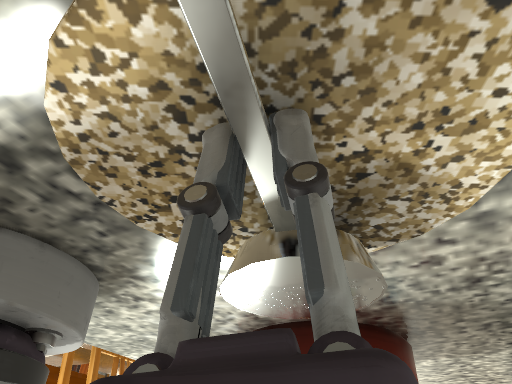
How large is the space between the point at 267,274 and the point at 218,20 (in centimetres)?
11.8

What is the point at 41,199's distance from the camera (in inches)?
8.87

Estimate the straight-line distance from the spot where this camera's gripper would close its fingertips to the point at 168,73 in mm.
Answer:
44

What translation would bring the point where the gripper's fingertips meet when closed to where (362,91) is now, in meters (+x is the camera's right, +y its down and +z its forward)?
(0.037, -0.025, 0.010)

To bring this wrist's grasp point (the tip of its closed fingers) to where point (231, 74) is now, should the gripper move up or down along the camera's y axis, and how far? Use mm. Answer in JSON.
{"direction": "up", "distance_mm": 22}

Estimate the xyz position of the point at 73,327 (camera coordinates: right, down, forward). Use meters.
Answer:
(-0.130, 0.096, 0.278)

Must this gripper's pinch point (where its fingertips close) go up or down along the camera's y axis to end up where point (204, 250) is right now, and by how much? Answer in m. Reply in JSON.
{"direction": "down", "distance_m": 0.025}

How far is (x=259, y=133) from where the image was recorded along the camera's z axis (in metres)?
0.127

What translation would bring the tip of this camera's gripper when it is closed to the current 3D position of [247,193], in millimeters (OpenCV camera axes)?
(-5, 11, 63)

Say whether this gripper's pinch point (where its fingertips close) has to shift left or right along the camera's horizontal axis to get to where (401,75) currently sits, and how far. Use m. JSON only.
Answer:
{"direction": "right", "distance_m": 0.049}

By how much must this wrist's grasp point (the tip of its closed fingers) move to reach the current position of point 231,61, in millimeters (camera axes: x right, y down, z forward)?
(-7, -25, -24)

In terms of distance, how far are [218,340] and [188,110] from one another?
0.102m

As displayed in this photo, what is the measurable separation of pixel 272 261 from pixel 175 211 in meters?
0.066

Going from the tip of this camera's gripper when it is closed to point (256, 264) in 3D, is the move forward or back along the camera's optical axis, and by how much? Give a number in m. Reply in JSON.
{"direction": "forward", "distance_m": 0.044}

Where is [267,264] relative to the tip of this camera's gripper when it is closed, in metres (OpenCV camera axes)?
(0.004, 0.042, 0.043)

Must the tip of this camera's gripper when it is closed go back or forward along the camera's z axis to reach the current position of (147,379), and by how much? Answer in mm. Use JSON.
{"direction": "back", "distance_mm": 69}

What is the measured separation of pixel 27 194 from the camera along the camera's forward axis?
222 mm

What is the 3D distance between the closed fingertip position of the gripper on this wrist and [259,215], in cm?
8.2

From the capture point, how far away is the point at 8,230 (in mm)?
253

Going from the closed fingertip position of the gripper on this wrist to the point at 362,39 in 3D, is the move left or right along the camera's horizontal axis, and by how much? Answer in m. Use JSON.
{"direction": "right", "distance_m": 0.033}
